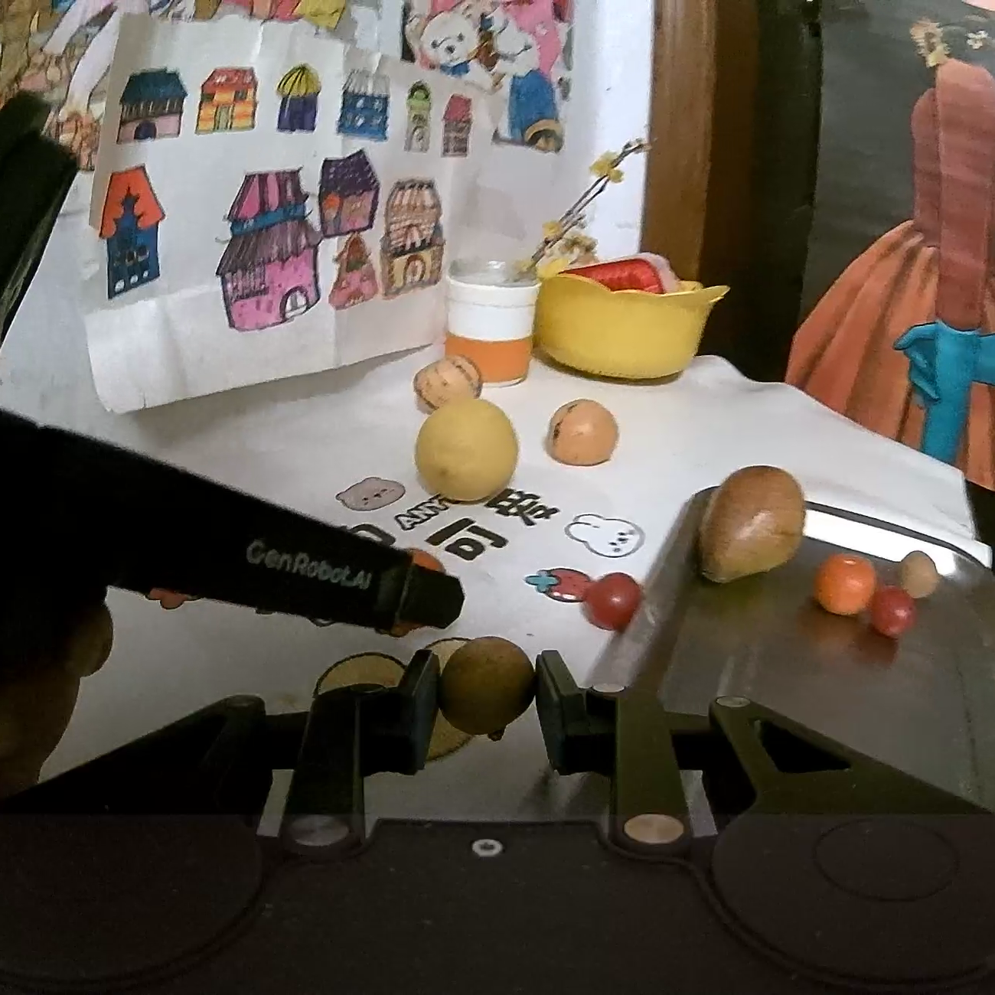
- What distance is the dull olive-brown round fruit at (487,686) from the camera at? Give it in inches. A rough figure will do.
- 5 in
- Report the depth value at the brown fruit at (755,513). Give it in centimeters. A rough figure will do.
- 25 cm
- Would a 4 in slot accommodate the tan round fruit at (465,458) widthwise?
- yes
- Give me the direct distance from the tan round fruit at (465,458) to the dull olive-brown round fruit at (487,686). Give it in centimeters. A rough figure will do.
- 18 cm
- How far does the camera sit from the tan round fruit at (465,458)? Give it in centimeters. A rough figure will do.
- 29 cm
